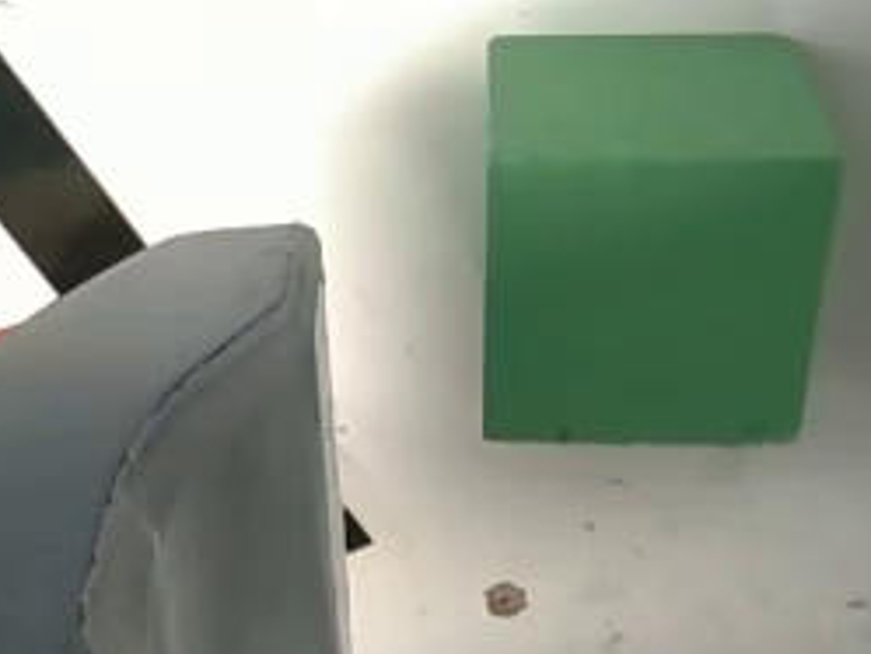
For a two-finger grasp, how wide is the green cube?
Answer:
39 millimetres
